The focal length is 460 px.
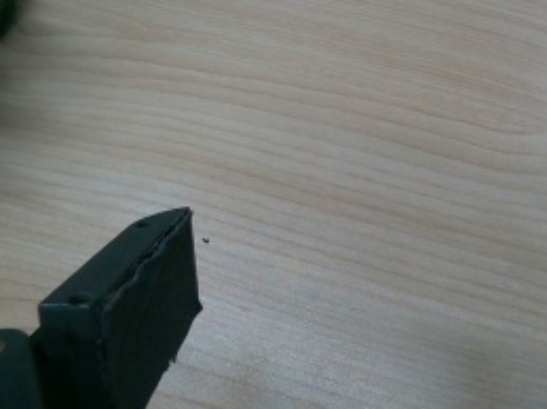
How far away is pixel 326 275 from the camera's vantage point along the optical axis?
0.440 feet

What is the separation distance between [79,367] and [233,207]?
0.088 m

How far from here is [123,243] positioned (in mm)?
83

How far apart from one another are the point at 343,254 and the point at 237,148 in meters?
0.056

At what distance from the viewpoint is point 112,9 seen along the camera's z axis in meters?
0.223

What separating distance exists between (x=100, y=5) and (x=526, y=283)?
218mm

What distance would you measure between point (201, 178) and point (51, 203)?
49mm

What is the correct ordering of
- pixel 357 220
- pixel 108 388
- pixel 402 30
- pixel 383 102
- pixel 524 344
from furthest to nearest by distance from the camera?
pixel 402 30
pixel 383 102
pixel 357 220
pixel 524 344
pixel 108 388

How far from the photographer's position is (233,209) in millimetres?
151

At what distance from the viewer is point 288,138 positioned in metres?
0.166

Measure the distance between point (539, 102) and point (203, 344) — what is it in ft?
0.482

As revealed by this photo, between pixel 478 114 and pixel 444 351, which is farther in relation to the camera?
pixel 478 114

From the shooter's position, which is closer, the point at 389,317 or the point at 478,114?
the point at 389,317

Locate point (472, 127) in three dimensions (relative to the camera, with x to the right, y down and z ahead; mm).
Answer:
(73, -28, 160)

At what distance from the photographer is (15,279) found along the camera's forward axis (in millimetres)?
146

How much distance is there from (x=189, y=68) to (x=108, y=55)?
37mm

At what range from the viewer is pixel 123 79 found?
19.4 centimetres

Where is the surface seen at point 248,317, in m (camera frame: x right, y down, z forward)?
(-0.006, 0.031, 0.130)

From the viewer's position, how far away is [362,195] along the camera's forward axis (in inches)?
5.85

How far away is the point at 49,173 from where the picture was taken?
0.169 metres

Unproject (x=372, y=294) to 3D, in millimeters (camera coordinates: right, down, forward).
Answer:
(29, 26, 129)

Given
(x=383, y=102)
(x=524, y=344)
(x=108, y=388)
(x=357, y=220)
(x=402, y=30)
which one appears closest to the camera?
(x=108, y=388)

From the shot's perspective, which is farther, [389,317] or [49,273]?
[49,273]
